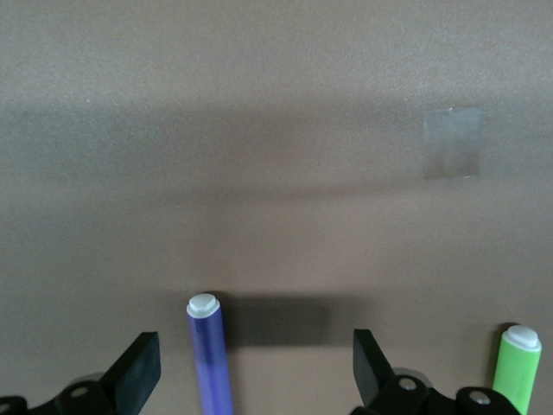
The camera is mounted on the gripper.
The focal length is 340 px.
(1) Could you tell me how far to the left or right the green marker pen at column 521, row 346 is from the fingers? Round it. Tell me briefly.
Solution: 5 in to the right, roughly.
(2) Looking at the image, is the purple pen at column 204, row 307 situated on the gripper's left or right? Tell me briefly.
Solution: Left, no doubt.
